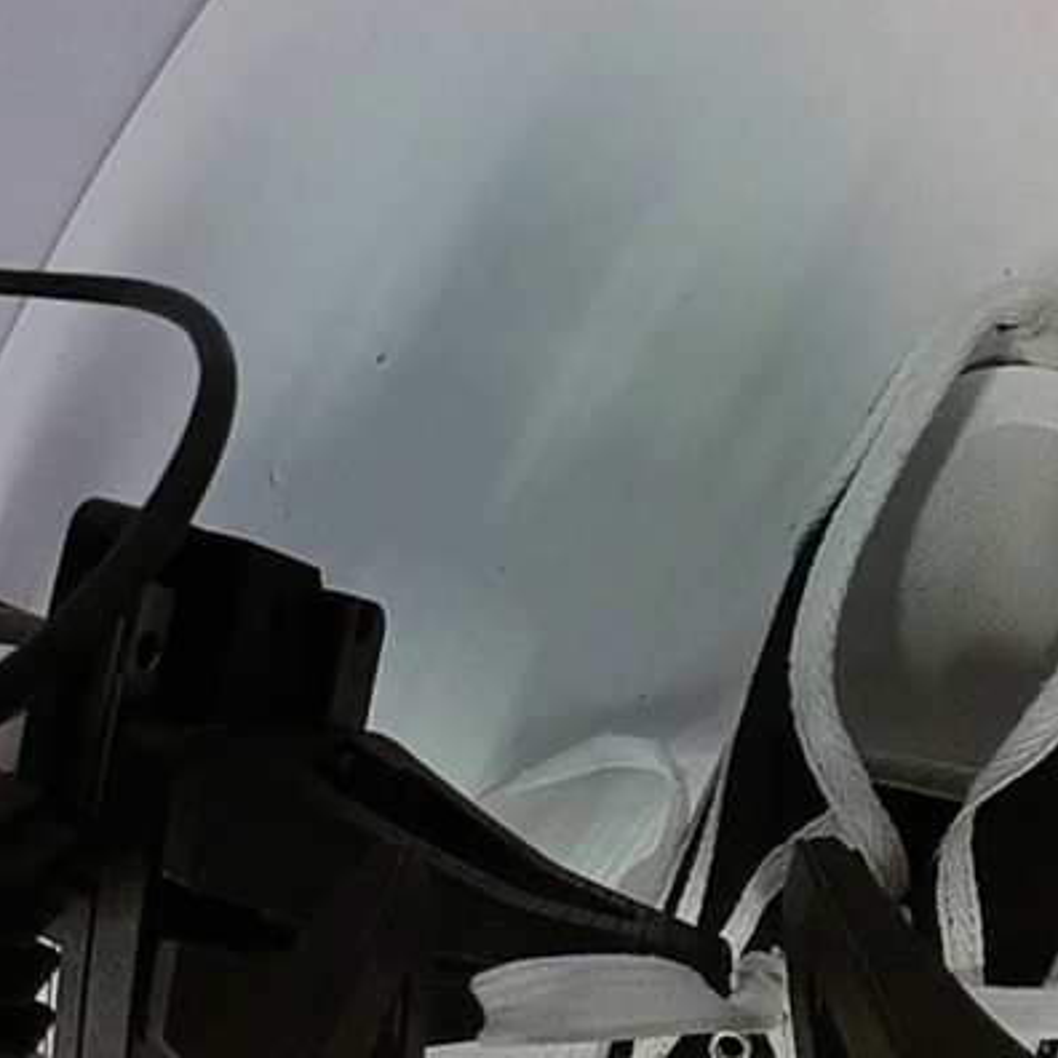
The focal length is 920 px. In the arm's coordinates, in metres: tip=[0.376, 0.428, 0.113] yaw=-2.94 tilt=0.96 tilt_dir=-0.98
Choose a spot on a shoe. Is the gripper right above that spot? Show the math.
Shoe: at (963, 682)
Going straight down, the gripper lands at: (767, 850)
Gap right in the image ≈ 0.030 m
Gap up in the image ≈ 0.027 m
Image right, in the arm's axes = (cos(yaw), sin(yaw)) = (cos(-2.94), sin(-2.94)) = (-0.980, -0.200)
Image up, in the arm's axes = (-sin(yaw), cos(yaw)) = (0.200, -0.980)
Move = gap right * image right + gap up * image up = 0.030 * (-0.980, -0.200) + 0.027 * (0.200, -0.980) = (-0.024, -0.032) m
Target = tip + move = (0.376, 0.428) + (-0.024, -0.032) = (0.352, 0.396) m
Length of the move = sqrt((-0.024)^2 + (-0.032)^2) = 0.040 m
Lined up (within 0.02 m)? 0.040 >= 0.02, so no
